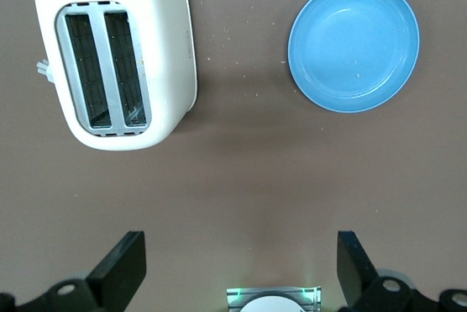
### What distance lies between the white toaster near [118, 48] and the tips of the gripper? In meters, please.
About 0.296 meters

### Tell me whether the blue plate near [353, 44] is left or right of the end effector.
Right

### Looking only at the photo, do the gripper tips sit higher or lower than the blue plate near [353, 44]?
Lower

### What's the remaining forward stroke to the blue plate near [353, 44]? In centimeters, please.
About 35.5 centimeters

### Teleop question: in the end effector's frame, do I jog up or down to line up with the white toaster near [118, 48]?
Up

